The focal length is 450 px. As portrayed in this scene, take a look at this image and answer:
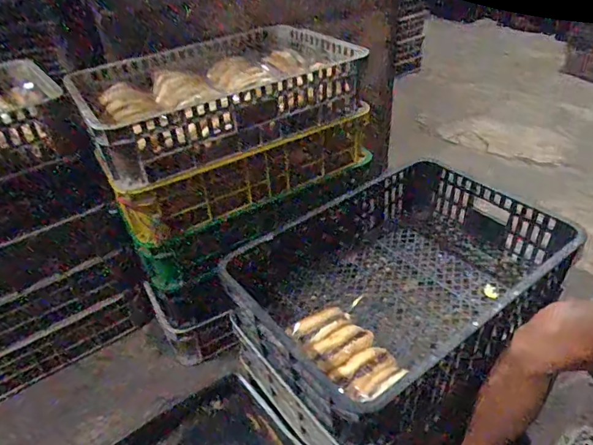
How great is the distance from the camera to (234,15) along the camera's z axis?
4.348 ft

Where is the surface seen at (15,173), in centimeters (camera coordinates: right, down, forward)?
(-54.9, -9.5, 88.9)

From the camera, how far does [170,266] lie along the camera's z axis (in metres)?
1.071

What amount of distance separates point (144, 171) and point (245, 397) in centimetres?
53.2

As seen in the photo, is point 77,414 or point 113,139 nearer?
point 113,139

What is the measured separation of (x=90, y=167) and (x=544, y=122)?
7.061 ft

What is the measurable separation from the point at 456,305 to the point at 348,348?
29.2cm

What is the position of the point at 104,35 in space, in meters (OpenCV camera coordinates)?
(-0.465, -0.453, 1.100)

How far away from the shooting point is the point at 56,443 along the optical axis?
3.456 ft

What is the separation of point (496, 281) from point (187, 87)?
2.850 ft

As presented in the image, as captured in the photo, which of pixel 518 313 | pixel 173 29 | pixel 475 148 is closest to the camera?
pixel 518 313

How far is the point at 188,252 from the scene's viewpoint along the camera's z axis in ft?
3.488

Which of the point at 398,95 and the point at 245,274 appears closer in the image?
the point at 245,274

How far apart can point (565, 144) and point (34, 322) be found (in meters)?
2.328

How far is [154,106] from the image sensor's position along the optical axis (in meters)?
1.118

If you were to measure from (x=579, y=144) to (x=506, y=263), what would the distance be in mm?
1576

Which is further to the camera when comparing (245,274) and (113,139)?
(245,274)

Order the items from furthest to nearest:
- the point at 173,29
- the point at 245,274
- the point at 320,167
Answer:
the point at 173,29 > the point at 320,167 > the point at 245,274

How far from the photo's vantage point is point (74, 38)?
1.047 metres

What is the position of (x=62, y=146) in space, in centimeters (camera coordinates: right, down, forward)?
(-53.7, -17.3, 104.1)

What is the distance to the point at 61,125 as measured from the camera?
103.0 centimetres

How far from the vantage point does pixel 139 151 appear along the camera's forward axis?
2.770 feet

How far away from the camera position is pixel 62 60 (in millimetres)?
1024
